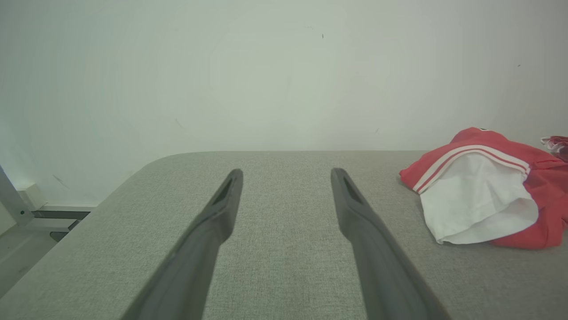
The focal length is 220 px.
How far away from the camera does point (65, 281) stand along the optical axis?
0.217 metres

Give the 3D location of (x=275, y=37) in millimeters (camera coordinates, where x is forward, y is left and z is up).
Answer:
(534, 22, 330)

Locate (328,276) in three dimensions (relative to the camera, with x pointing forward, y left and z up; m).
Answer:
(0.217, -0.044, -0.109)

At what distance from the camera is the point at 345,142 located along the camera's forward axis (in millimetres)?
658

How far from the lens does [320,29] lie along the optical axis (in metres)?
0.529

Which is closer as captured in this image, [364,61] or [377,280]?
[377,280]

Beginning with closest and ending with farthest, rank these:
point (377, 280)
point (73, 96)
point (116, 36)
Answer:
point (377, 280), point (116, 36), point (73, 96)

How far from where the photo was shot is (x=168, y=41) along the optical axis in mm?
529

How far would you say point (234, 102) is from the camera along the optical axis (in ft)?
1.962

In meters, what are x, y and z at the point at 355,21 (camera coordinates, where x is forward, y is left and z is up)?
(0.523, -0.176, 0.366)

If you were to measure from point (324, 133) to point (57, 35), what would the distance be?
0.754 metres

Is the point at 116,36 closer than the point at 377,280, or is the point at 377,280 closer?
the point at 377,280

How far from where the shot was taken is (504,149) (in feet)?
0.824

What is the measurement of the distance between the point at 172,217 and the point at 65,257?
0.418 ft

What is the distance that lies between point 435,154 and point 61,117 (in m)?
0.929

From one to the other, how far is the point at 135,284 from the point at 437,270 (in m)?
0.313

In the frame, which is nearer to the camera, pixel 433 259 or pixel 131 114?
pixel 433 259

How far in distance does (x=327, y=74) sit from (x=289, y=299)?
54.2cm

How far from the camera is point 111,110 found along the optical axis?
596 millimetres

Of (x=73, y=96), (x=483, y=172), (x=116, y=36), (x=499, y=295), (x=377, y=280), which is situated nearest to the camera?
(x=377, y=280)

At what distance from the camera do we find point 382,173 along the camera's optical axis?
386mm

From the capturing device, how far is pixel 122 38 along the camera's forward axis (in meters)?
0.522

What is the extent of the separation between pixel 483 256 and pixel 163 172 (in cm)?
50.7
